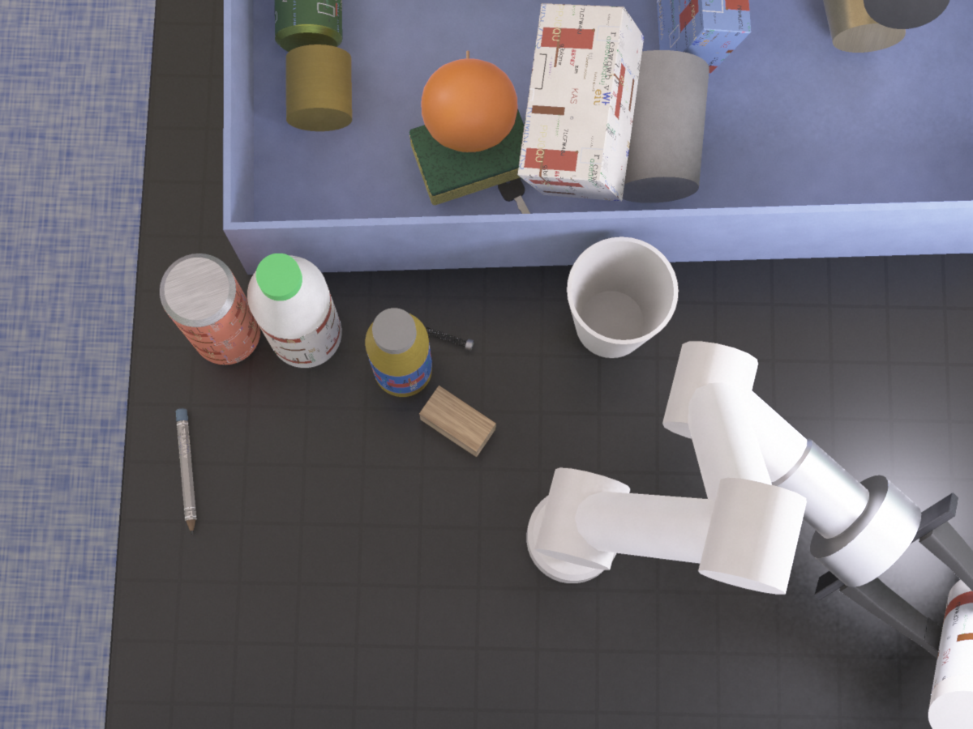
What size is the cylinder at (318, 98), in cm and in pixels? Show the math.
Physical span ~ 6.8 cm
Endpoints: (318, 44), (318, 130)
Span in pixels = 130 - 44 = 86 px
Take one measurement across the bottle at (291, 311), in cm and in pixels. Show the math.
Physical span ~ 5.4 cm
Endpoints: (260, 327), (329, 292)
Span in pixels = sqrt((329 - 260)**2 + (327 - 292)**2) = 77 px
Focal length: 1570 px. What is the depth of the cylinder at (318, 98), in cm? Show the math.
Depth = focal length * physical span / span in pixels = 1570 * 6.8 / 86 = 124.1 cm
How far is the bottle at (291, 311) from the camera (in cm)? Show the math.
Depth = focal length * physical span / span in pixels = 1570 * 5.4 / 77 = 110.1 cm
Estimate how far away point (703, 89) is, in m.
1.195
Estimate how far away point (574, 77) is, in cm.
111.4
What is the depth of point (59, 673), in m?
1.979
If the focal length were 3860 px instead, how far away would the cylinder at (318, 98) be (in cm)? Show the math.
Depth = focal length * physical span / span in pixels = 3860 * 6.8 / 86 = 305.2 cm
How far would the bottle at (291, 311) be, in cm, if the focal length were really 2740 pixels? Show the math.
Depth = focal length * physical span / span in pixels = 2740 * 5.4 / 77 = 192.2 cm
